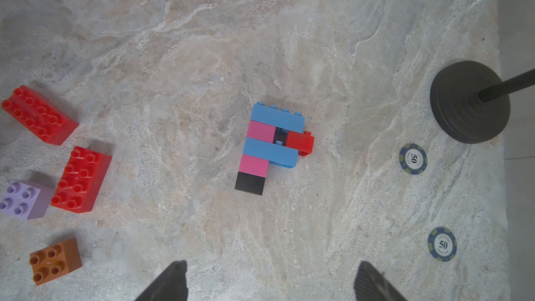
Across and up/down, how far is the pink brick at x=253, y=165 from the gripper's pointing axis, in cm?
2.0 to the left; 4.2 down

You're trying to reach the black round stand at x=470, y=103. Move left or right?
right

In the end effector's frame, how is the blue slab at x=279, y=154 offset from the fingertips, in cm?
1.0 to the right; 3.4 down; 16.2 forward

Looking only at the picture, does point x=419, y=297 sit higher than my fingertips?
no

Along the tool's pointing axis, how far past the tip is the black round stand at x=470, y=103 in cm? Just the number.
23.7

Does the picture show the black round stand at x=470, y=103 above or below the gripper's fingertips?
above

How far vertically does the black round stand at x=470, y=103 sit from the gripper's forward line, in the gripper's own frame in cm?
0.3 up

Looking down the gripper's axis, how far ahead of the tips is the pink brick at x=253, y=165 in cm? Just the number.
15.2

